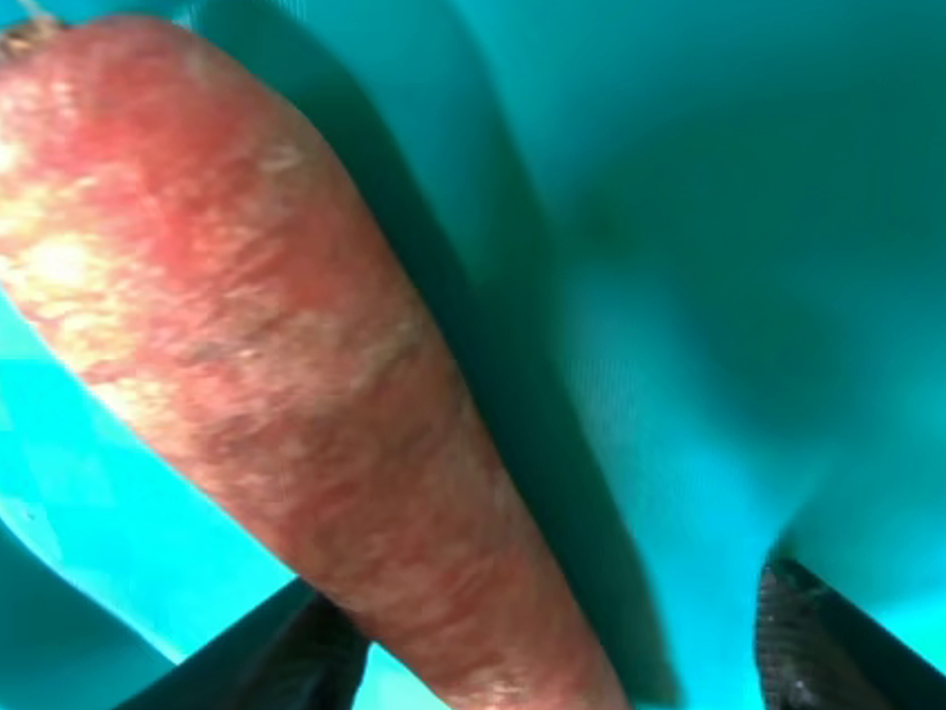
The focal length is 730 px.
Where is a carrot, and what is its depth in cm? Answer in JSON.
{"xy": [170, 224], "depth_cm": 5.4}
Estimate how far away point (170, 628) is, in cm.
11.7
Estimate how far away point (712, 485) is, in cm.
9.0
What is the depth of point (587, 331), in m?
0.082
